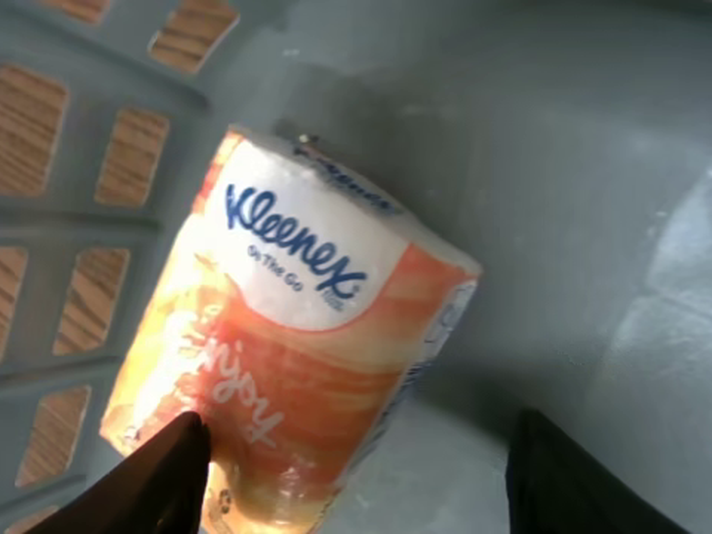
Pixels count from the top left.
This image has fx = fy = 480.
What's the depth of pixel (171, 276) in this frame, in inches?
3.7 in

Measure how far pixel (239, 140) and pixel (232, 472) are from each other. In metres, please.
0.062 m

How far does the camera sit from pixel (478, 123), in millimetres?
98 mm

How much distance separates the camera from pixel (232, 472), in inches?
3.5 in

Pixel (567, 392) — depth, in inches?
3.8 in

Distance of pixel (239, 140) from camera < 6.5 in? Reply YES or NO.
YES

